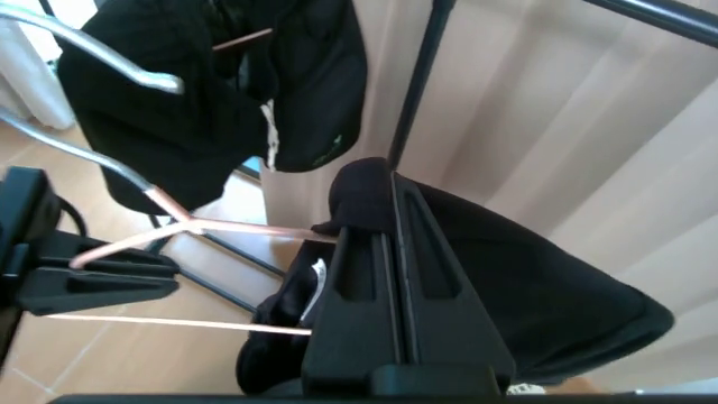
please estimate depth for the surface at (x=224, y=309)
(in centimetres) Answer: 118.3 centimetres
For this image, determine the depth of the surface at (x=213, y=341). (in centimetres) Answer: 118.6 centimetres
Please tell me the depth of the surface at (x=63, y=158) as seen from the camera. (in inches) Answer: 54.2 inches
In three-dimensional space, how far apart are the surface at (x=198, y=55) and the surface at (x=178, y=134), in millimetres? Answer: 138 millimetres
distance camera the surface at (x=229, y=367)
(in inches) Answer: 45.0 inches
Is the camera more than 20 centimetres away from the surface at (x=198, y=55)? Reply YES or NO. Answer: YES
